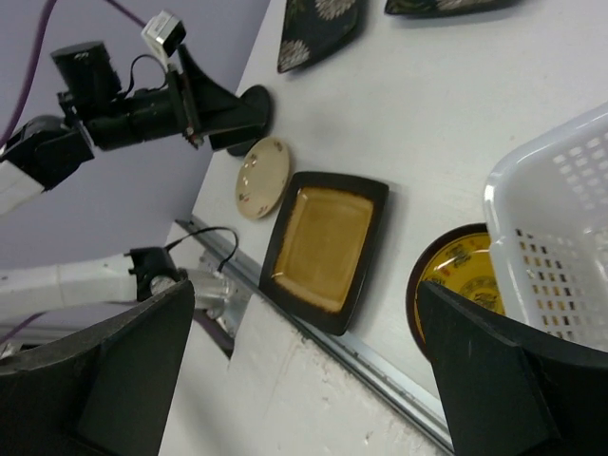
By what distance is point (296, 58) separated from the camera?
2.144 feet

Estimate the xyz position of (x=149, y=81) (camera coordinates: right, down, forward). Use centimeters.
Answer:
(-32.3, -30.3, 75.3)

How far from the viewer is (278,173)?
2.082 ft

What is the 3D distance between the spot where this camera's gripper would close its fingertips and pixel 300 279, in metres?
0.39

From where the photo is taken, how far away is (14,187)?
416 mm

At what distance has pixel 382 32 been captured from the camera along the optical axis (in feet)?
1.76

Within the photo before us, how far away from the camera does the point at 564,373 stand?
2.52 inches

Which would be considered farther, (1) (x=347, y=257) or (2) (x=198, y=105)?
(1) (x=347, y=257)

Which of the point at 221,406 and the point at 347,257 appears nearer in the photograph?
the point at 347,257

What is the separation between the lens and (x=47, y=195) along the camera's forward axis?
2.384 feet

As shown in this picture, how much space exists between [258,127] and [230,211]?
0.796 ft

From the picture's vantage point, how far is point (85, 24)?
2.184 ft

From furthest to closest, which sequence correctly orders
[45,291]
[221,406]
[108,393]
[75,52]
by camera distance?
[221,406], [45,291], [75,52], [108,393]

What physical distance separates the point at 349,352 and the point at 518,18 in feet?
1.37

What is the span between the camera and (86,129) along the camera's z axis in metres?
0.42

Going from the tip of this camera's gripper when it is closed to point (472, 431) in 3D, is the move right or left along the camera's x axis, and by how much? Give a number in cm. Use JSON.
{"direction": "right", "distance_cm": 4.7}

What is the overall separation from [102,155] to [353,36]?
540mm

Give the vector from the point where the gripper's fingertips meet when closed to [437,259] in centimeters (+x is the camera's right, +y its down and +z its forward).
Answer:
(13.6, 0.7, 24.0)

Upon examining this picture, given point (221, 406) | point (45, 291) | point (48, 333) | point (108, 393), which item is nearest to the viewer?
point (108, 393)

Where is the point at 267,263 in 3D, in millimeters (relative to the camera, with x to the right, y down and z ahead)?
(-63, 51, 574)

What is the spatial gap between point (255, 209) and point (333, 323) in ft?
0.94

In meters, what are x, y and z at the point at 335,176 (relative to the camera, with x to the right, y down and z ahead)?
(0.037, -0.074, 0.508)

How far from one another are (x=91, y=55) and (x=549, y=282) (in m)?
0.48

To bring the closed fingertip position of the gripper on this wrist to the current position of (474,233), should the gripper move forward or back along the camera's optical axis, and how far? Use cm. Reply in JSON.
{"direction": "forward", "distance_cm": 21.8}

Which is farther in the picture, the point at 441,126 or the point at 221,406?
the point at 221,406

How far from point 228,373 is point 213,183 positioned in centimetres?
39.9

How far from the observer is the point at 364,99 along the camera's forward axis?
1.749 ft
